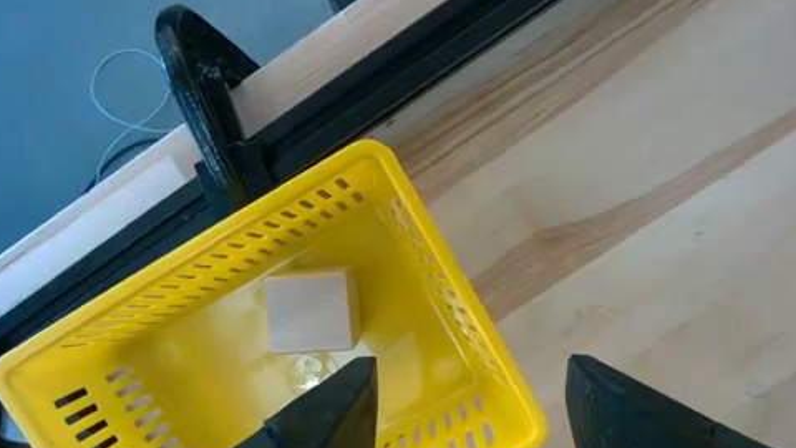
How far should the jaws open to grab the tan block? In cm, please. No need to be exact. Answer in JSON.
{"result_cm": 3}
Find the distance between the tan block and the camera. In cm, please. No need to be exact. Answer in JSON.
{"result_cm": 19}
